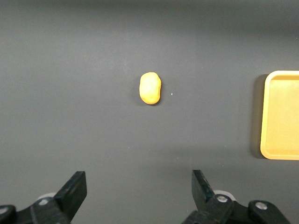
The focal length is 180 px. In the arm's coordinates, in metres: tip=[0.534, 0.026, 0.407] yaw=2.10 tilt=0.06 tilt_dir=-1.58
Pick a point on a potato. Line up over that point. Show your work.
Potato: at (150, 88)
Going straight down, the gripper lands at: (154, 126)
Error right in the picture ≈ -0.008 m
Error up in the picture ≈ 0.115 m
Picture right, in the arm's axes = (cos(yaw), sin(yaw)) = (cos(2.10), sin(2.10)) = (-0.505, 0.863)
Picture up, in the arm's axes = (-sin(yaw), cos(yaw)) = (-0.863, -0.505)
Move = error right * picture right + error up * picture up = -0.008 * (-0.505, 0.863) + 0.115 * (-0.863, -0.505) = (-0.095, -0.065) m
Goal = tip + move = (0.534, 0.026) + (-0.095, -0.065) = (0.439, -0.039) m
Length of the move = sqrt((-0.095)^2 + (-0.065)^2) = 0.115 m
Lined up to begin with (within 0.02 m)? 0.115 >= 0.02, so no
